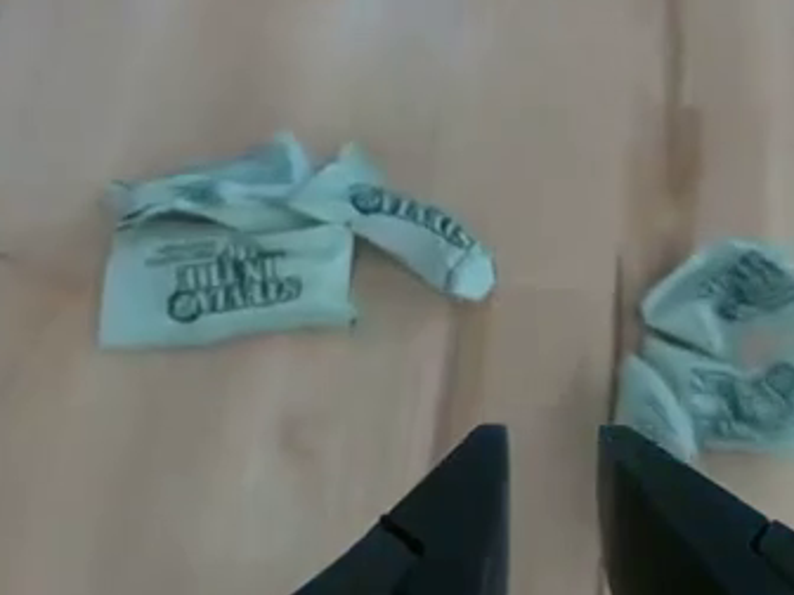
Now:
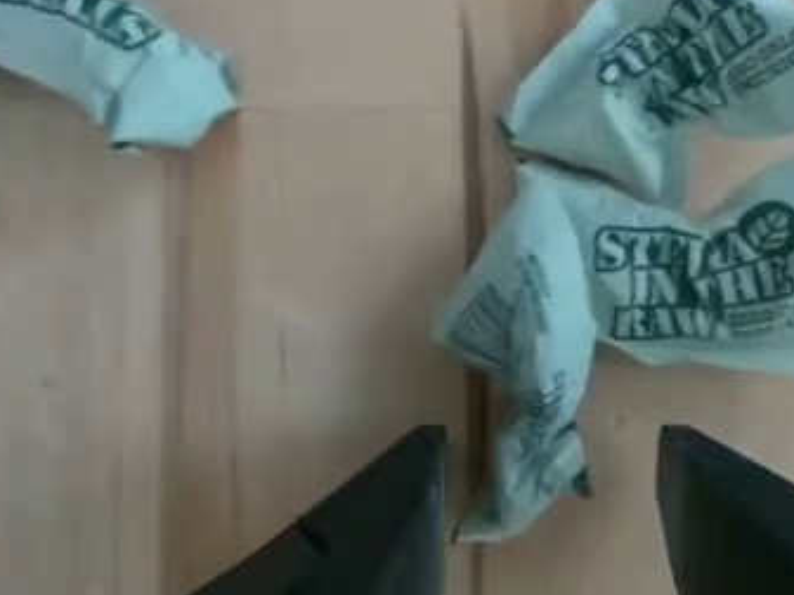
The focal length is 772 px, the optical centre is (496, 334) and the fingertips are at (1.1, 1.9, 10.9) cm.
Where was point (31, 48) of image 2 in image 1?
[409, 243]
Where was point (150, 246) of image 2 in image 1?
[437, 353]
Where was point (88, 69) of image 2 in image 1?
[439, 256]
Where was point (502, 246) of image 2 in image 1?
[637, 375]
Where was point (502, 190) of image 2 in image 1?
[634, 345]
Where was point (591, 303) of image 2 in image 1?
[685, 410]
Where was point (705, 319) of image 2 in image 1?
[746, 428]
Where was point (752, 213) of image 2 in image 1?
[772, 369]
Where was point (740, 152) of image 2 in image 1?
[765, 340]
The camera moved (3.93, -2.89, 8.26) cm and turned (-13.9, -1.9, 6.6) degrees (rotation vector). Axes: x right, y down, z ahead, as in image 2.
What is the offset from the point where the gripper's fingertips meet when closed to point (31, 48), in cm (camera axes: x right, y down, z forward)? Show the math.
Match in image 1: (409, 243)
Lens distortion: small
With the camera's turn undone = (409, 243) rotated by (13.9, 1.9, -6.6) degrees = (409, 55)
Disparity in x = 409 - 31 = 378 px
Pixels from centre = 409 - 496 = -87 px
Depth = (focal length * move right - pixels from centre * move ahead) / disparity = (772 * 3.93 - (-87) * 8.26) / 378 = (3033.96 - (-718.62)) / 378 = 3752.58 / 378 = 9.9 cm
Right of the camera = (x - centre x) * depth / focal length = (31 - 496) * 9.9 / 772 = -6.0 cm
Down from the camera = (y - centre y) * depth / focal length = (48 - 334) * 9.9 / 772 = -3.7 cm
Offset = (right, down, depth) - fingertips = (-6.0, -3.7, 9.9) - (1.1, 1.9, 10.9) = (-7.1, -5.6, -1.0) cm
Between the fingers? no
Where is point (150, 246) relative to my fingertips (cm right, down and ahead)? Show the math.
Match in image 1: (437, 353)
Lens distortion: small
With the camera's turn undone = (437, 353) rotated by (13.9, 1.9, -6.6) degrees = (453, 169)
Disparity in x = 453 - 150 = 303 px
Pixels from centre = 453 - 496 = -43 px
Depth = (focal length * move right - pixels from centre * move ahead) / disparity = (772 * 3.93 - (-43) * 8.26) / 303 = (3033.96 - (-355.18)) / 303 = 3389.14 / 303 = 11.2 cm
Right of the camera = (x - centre x) * depth / focal length = (150 - 496) * 11.2 / 772 = -5.0 cm
Down from the camera = (y - centre y) * depth / focal length = (246 - 334) * 11.2 / 772 = -1.3 cm
Offset = (right, down, depth) - fingertips = (-5.0, -1.3, 11.2) - (1.1, 1.9, 10.9) = (-6.1, -3.2, 0.3) cm
Between the fingers? no
